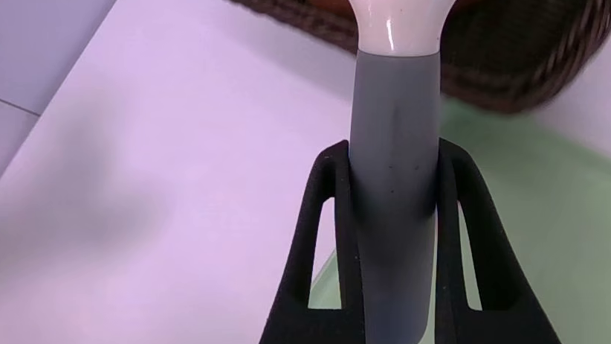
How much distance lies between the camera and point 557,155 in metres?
0.29

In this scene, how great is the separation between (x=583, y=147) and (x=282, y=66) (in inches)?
9.91

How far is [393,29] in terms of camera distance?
0.11 meters

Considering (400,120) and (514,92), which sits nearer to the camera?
(400,120)

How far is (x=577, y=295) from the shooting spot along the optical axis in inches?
10.43

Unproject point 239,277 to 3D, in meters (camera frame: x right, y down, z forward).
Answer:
(-0.051, 0.082, 0.381)

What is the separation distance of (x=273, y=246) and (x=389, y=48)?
0.28 meters

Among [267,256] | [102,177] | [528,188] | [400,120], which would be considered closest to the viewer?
[400,120]

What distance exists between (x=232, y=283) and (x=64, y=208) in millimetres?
230

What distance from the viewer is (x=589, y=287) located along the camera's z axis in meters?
0.26

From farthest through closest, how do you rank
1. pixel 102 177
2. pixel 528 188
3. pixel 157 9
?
1. pixel 157 9
2. pixel 102 177
3. pixel 528 188

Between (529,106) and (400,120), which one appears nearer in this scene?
(400,120)

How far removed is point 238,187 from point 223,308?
0.322ft

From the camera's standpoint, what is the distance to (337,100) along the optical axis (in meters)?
0.39

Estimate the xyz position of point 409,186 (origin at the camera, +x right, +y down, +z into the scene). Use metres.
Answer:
(0.028, 0.004, 0.125)

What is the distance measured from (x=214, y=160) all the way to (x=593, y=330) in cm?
31.4

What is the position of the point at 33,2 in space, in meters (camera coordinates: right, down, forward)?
(-0.286, -0.179, 0.538)

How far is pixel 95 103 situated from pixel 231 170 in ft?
0.70

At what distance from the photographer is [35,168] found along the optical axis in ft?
1.81

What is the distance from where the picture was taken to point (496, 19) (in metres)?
0.32

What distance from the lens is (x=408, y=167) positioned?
124 millimetres

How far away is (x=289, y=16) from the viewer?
302mm

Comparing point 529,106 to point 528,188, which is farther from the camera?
point 528,188
